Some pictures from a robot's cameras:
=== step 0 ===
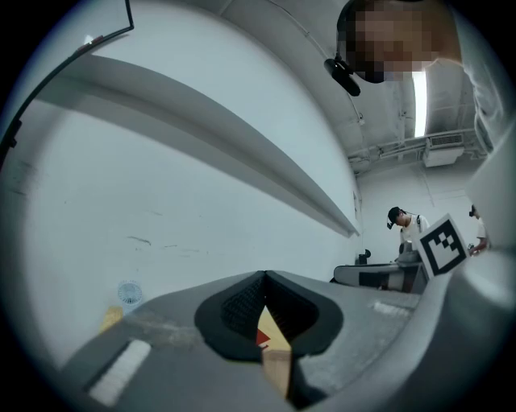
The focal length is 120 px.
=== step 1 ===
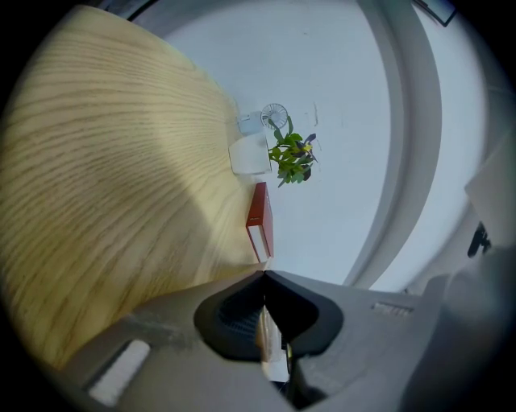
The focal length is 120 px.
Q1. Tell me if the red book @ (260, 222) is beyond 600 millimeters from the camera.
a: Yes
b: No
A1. b: No

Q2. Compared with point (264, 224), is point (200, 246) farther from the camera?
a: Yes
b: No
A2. b: No

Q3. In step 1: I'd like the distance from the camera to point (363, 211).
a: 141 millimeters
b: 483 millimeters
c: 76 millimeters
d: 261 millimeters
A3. b: 483 millimeters

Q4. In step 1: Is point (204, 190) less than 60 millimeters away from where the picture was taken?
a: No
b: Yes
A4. a: No

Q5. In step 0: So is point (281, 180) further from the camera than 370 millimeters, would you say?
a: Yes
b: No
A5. a: Yes

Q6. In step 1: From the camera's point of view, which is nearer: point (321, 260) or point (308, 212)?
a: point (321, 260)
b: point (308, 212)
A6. b: point (308, 212)

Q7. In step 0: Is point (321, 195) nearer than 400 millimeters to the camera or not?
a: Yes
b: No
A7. b: No

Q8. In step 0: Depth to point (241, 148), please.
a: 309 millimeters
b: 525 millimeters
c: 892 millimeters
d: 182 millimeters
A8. b: 525 millimeters

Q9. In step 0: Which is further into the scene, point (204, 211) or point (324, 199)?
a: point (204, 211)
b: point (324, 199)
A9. b: point (324, 199)

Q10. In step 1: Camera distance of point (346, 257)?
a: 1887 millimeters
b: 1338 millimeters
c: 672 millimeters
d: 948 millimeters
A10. c: 672 millimeters

